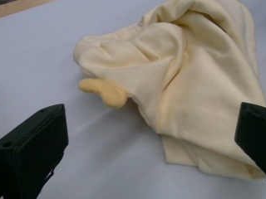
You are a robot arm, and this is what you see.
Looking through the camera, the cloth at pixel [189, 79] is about 6.8 inches away.
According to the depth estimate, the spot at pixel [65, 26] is 12.0 inches from the camera.
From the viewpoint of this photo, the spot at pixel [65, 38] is 11.2 inches away.
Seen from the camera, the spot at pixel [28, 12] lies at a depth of 12.8 inches.
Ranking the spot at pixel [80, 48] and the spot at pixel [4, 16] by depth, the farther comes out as the spot at pixel [4, 16].
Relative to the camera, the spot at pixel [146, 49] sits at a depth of 7.6 inches.
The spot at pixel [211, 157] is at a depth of 6.2 inches.
